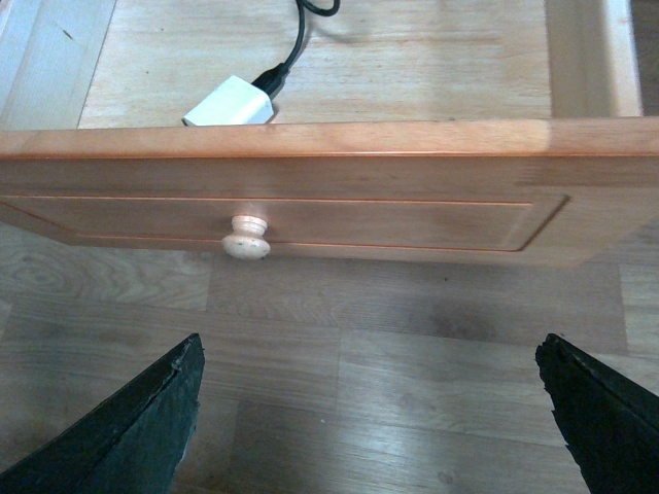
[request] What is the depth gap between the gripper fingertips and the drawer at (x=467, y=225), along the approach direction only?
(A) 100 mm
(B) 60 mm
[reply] A
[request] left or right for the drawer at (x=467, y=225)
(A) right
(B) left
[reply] A
